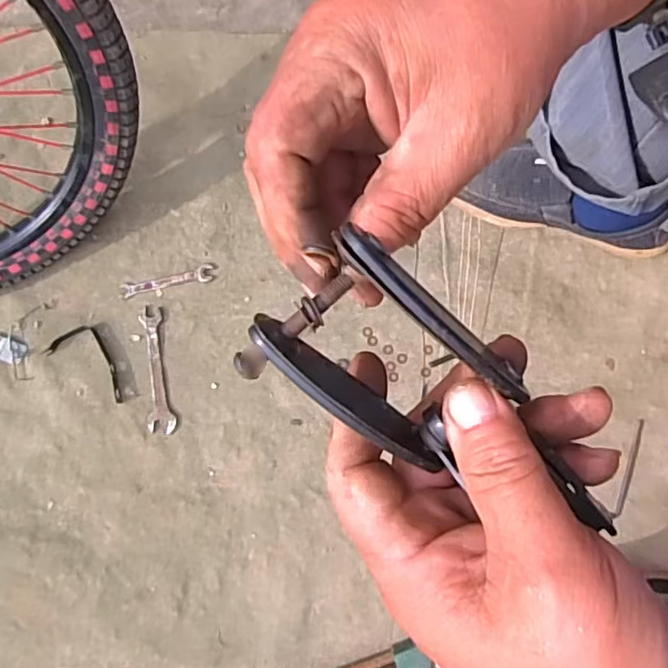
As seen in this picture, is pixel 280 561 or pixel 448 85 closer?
pixel 448 85

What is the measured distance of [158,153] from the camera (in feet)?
2.440

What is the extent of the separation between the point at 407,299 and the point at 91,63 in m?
0.498

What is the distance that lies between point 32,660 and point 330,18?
2.318 feet

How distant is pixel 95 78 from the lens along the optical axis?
0.545m

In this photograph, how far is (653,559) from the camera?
61.0 centimetres

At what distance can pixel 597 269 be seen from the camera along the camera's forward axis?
685 millimetres

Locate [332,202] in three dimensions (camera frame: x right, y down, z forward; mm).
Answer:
(0, -50, 224)

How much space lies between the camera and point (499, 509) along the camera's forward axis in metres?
0.169

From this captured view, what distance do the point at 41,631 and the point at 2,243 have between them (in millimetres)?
431

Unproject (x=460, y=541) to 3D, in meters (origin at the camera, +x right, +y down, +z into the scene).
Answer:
(0.039, 0.065, 0.183)

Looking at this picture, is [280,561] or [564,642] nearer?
[564,642]

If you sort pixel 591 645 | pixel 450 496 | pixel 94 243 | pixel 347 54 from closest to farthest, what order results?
pixel 591 645, pixel 347 54, pixel 450 496, pixel 94 243

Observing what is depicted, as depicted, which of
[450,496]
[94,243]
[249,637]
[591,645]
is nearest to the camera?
[591,645]

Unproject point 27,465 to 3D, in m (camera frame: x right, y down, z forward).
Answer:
(-0.351, 0.151, 0.669)

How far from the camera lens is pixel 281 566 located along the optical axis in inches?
25.06

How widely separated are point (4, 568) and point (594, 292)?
73.4 centimetres

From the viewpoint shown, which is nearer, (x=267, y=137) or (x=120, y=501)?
(x=267, y=137)

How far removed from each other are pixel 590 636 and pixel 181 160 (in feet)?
2.331

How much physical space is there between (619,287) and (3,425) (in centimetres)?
73.5

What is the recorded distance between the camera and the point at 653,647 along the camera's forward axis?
155mm

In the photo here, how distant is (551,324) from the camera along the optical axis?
2.200 feet

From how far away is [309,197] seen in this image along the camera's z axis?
7.38 inches
